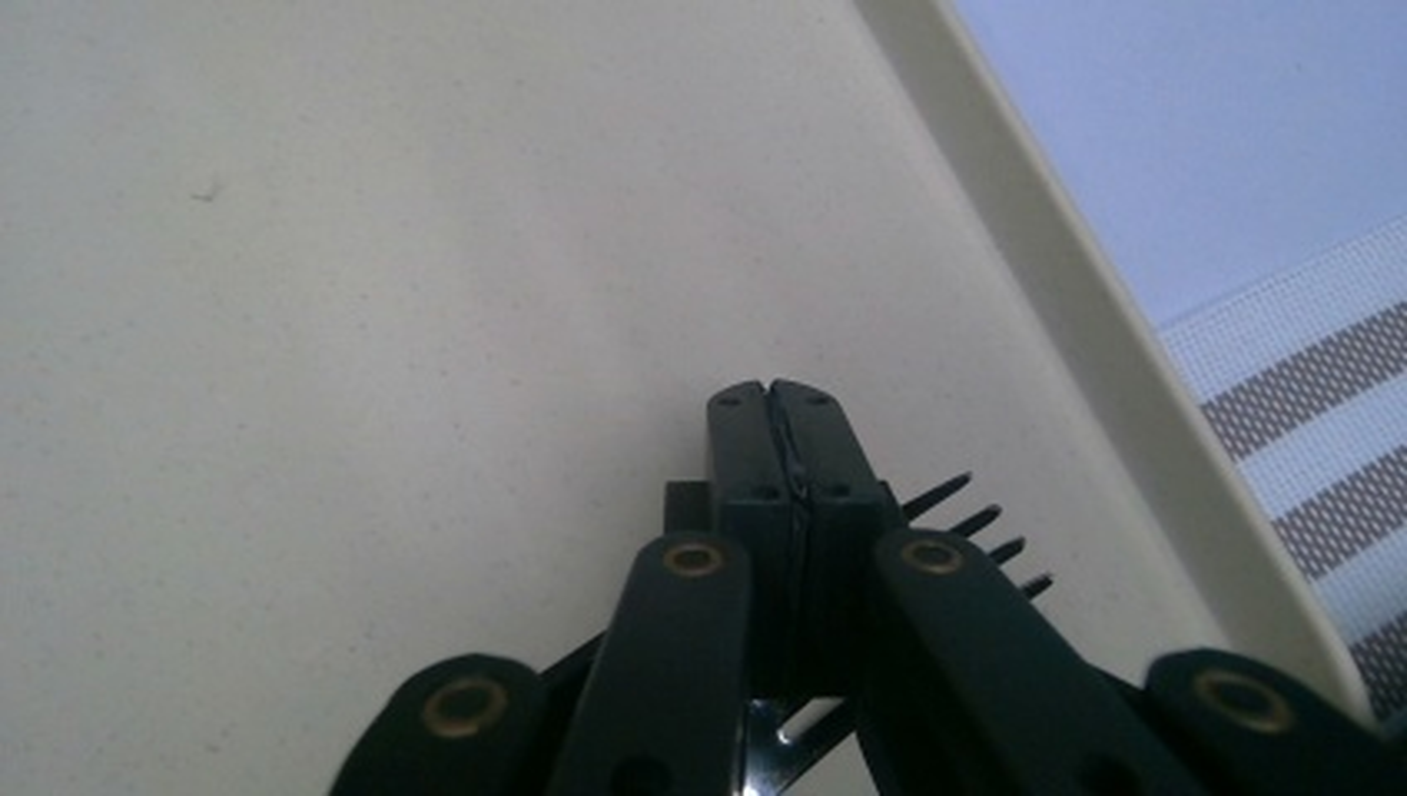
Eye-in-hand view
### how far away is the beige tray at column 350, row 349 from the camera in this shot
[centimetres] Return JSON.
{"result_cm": 11.3}

